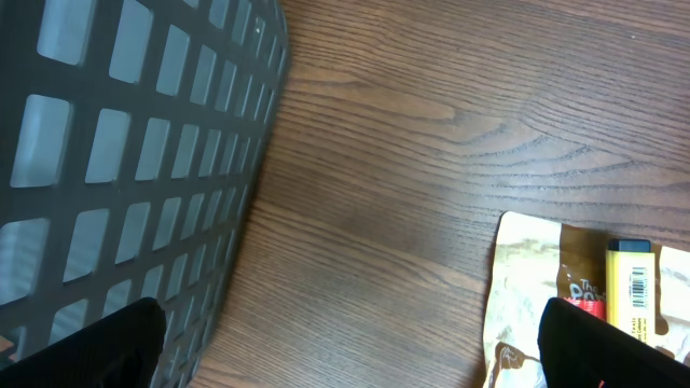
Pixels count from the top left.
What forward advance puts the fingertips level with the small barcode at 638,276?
The small barcode at 638,276: 4.1 inches.
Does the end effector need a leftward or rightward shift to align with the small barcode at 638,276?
Right, that's it.
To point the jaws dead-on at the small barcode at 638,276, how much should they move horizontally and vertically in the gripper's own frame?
Shift 7.3 inches right and 2.8 inches down.
